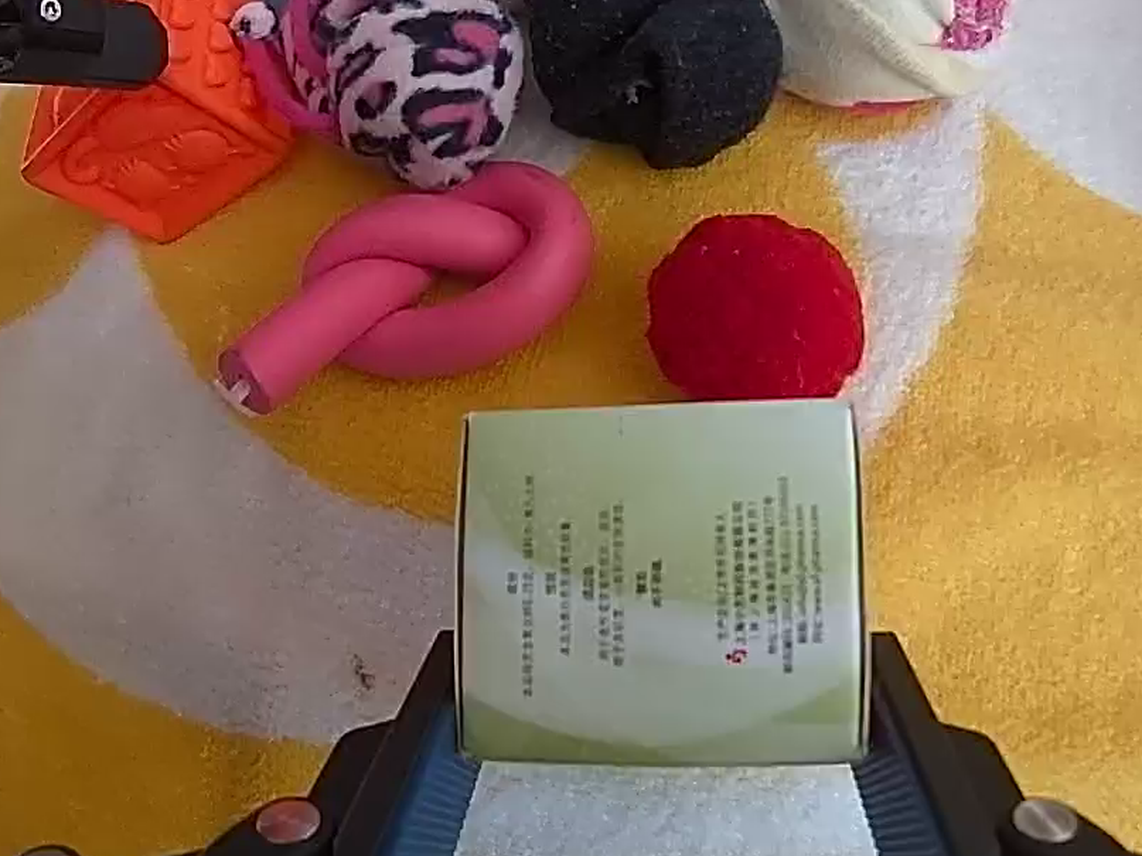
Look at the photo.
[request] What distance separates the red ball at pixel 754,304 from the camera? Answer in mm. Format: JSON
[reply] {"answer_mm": 153}
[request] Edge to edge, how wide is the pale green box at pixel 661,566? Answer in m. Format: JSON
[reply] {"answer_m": 0.049}
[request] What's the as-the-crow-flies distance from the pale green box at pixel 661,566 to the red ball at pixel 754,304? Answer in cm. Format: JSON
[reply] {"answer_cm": 6.6}
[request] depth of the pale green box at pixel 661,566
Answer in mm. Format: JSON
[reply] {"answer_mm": 102}
